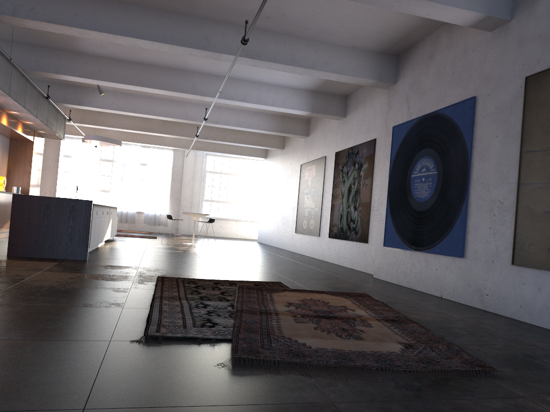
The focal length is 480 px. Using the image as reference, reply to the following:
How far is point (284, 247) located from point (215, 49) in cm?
895

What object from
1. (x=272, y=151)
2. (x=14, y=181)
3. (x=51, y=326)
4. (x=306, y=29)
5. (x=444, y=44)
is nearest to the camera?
(x=51, y=326)

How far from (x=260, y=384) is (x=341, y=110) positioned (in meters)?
9.51

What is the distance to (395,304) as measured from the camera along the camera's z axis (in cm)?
552

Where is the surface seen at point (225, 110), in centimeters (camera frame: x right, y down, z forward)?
(-196, -298, 1340)

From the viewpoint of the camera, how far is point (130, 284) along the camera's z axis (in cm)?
547

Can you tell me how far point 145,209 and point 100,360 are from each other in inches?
746

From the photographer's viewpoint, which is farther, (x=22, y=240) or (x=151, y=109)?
(x=151, y=109)

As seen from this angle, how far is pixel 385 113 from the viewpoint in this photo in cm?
921

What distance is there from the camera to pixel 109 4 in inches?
281

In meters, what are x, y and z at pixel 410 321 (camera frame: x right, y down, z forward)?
(1.06, 0.96, 4.37)

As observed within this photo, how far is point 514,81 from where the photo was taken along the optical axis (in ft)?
18.1

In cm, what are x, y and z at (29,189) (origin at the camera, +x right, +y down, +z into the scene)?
(-687, -69, 1231)

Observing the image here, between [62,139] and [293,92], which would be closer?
[293,92]

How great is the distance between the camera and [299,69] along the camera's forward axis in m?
8.06

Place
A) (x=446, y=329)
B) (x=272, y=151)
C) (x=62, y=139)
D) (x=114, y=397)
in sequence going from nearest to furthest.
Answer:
(x=114, y=397) < (x=446, y=329) < (x=62, y=139) < (x=272, y=151)

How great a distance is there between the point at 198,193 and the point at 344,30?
15060 millimetres

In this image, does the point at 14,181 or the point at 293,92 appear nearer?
the point at 293,92

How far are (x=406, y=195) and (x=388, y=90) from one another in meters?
2.20

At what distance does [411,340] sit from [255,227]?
19.1 meters

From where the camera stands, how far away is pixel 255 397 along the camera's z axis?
7.40 ft

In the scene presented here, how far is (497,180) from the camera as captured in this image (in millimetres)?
5668

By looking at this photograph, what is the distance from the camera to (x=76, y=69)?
966cm
